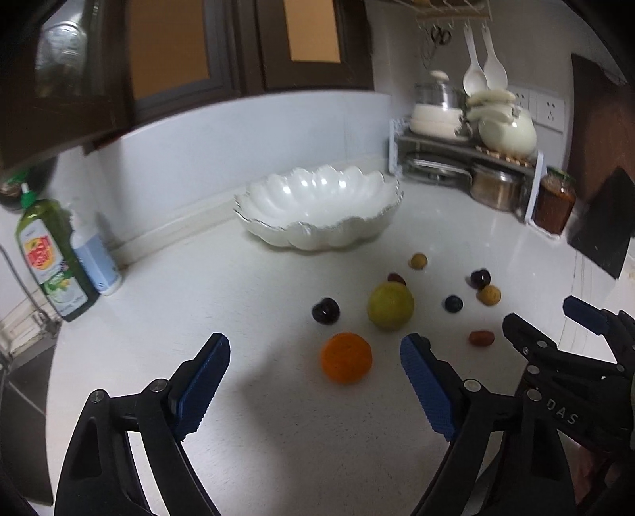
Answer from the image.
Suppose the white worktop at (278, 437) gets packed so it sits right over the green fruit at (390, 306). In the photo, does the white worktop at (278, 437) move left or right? right
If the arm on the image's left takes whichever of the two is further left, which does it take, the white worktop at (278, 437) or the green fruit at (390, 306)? the white worktop
